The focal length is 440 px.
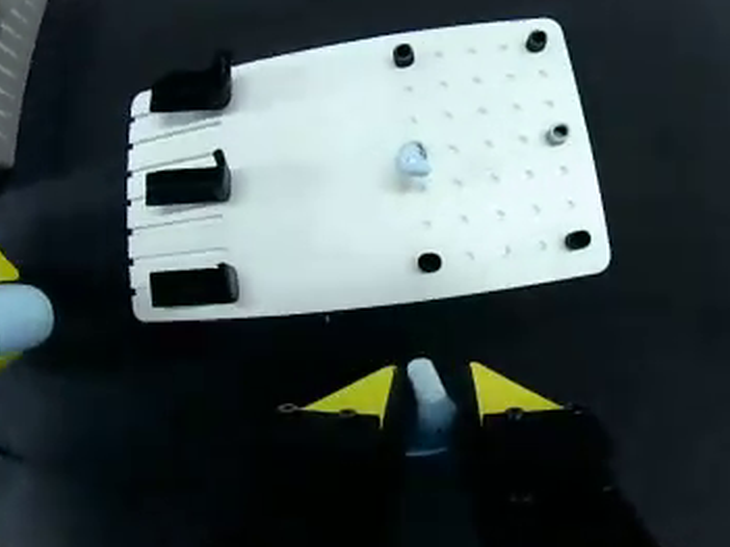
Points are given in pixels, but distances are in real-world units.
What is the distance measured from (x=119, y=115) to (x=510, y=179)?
0.282m

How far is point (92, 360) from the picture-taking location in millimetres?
283

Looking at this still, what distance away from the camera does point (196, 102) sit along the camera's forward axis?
9.51 inches

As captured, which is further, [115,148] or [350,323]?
[115,148]

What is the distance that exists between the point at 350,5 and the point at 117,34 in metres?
0.208

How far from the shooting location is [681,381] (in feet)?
0.677

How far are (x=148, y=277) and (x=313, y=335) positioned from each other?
0.119 metres

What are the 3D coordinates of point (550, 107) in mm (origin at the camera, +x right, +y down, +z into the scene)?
(103, -93, 220)

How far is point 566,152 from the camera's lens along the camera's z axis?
21.8 centimetres

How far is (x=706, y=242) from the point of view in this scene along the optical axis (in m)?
0.203

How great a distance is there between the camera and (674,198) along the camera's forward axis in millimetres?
207

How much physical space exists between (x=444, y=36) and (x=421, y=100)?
0.149 ft

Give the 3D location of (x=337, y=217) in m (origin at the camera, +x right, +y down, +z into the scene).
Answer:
(-0.015, -0.031, 0.242)

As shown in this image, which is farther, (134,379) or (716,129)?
(134,379)

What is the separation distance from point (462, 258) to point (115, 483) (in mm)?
317

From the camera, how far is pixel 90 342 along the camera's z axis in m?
0.283

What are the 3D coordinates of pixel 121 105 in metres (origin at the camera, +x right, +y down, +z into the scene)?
(-0.192, -0.117, 0.281)

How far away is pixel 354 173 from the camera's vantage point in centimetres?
24.1

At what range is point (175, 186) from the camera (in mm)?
239

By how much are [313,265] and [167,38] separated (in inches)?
8.28

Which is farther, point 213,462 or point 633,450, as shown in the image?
point 213,462
